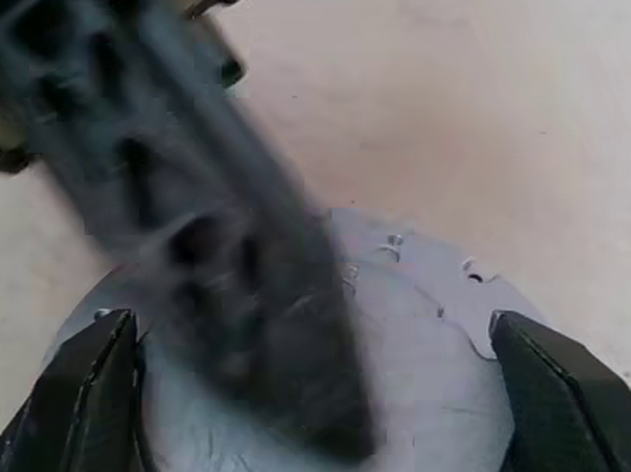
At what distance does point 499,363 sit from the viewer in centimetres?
10.4

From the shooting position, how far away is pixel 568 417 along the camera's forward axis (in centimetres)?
8.3

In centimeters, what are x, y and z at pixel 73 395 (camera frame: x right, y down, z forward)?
(-2.9, 1.9, 7.9)

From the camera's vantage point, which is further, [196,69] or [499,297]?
[499,297]

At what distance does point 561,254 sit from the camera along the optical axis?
153 mm

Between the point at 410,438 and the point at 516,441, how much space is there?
1.5 centimetres

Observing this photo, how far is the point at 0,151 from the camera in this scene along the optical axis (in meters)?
0.100

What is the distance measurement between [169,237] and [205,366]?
0.019m

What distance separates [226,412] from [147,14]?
0.181ft

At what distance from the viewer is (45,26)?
3.37 inches

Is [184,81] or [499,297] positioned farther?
[499,297]

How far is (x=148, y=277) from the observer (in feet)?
0.307

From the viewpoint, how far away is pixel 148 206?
90mm

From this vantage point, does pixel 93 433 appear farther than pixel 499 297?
No

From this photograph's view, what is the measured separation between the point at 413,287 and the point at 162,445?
0.152 ft

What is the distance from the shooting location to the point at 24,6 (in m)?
0.085

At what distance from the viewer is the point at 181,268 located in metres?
0.093

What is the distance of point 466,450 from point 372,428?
1.3cm

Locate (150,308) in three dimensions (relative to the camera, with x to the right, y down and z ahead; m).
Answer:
(-0.026, 0.011, 0.104)

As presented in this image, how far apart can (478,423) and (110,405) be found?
0.050 metres

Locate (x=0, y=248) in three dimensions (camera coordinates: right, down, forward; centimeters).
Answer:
(-7.1, 0.3, 14.7)
